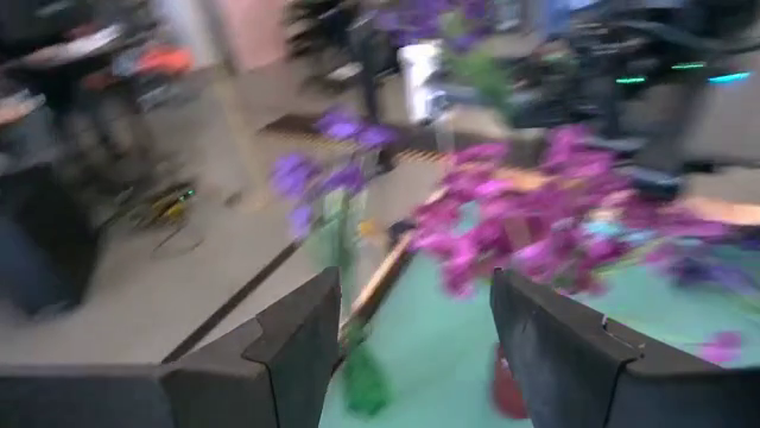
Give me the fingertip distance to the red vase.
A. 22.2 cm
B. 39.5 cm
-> B. 39.5 cm
